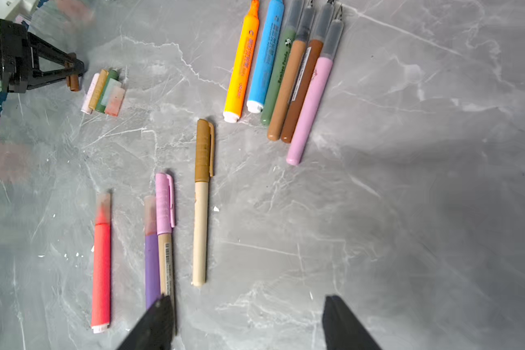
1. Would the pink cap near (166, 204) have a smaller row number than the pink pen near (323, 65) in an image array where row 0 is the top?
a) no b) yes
a
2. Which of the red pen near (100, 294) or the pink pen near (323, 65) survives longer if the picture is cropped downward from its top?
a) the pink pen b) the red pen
b
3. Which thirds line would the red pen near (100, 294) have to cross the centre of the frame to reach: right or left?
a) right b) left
a
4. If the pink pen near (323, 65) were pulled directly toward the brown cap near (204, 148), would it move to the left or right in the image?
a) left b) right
a
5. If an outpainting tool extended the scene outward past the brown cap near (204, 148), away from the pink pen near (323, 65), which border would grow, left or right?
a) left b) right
a
